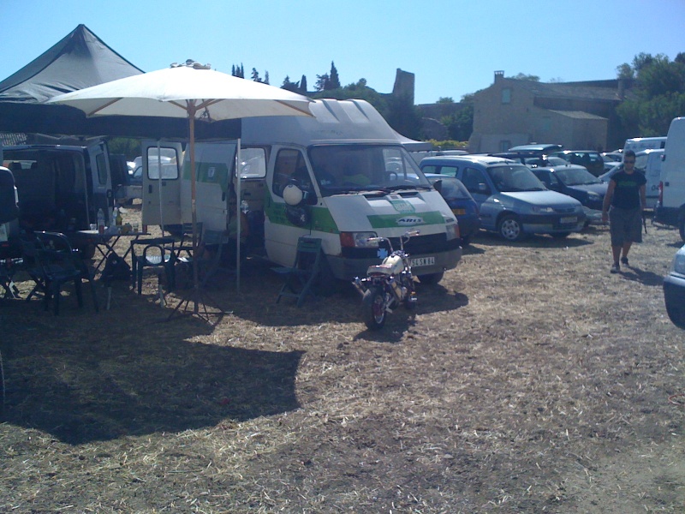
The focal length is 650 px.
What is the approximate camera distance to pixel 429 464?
4.10 meters

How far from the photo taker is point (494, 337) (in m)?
6.84

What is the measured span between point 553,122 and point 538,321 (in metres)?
40.0

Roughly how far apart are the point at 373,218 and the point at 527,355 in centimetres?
271

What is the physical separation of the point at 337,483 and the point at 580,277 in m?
7.09

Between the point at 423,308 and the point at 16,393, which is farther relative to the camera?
the point at 423,308

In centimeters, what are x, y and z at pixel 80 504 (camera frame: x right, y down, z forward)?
(-146, 138, 361)

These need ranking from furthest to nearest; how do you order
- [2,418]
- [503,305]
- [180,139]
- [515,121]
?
[515,121] → [180,139] → [503,305] → [2,418]

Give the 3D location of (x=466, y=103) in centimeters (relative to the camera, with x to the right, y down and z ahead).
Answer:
(1158, -1438, 6075)

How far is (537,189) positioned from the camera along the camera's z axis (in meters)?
14.4

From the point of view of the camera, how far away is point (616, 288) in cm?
909

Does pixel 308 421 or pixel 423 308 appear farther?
pixel 423 308

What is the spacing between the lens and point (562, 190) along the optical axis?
54.9 feet

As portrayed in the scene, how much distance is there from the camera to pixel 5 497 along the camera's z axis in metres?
3.66

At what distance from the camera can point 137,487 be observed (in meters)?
3.80

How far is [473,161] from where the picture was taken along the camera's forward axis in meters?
14.6

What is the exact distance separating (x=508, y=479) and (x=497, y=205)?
1054cm

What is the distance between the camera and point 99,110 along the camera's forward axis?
26.6 ft

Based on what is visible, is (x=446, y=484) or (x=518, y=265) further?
(x=518, y=265)

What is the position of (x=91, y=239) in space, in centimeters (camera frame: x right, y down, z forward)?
(-339, -24, 875)

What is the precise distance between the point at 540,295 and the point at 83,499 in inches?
261

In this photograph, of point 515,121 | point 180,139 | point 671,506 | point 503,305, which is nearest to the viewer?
point 671,506

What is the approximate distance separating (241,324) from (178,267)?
244 cm
